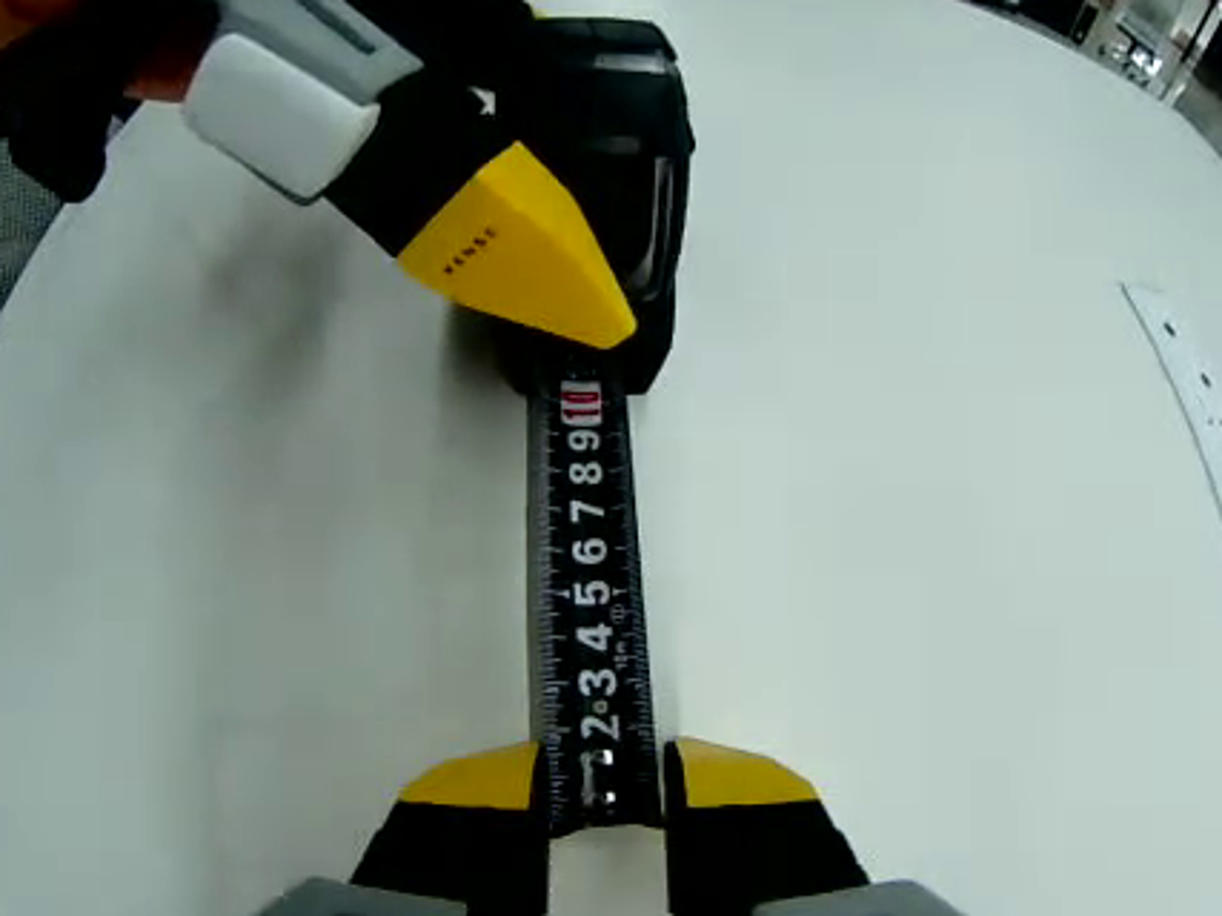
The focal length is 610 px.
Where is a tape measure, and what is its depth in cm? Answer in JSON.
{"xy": [599, 745], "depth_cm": 10.8}
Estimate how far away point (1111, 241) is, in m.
0.242
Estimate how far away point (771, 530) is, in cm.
15.4
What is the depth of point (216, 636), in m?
0.130
